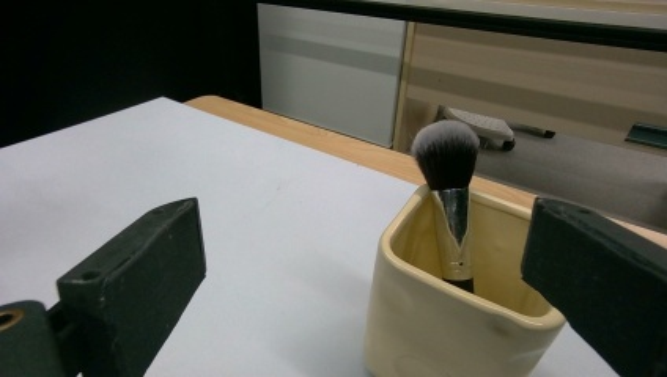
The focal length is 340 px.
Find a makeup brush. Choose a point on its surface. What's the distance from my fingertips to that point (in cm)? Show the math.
Where the fingertips would meet: at (360, 208), depth ≈ 11.2 cm
Makeup brush: at (445, 145), depth ≈ 18.0 cm
Ahead = object depth - fingertip depth = 18.0 - 11.2 = 6.8 cm
Right of the fingertips ≈ 5.1 cm
Down from the fingertips ≈ -2.9 cm
Total distance = √(ahead² + right² + down²) = √(6.8² + 5.1² + (-2.9)²) = 9.0 cm
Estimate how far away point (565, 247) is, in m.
0.072
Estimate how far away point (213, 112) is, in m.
0.610
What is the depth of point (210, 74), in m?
1.425
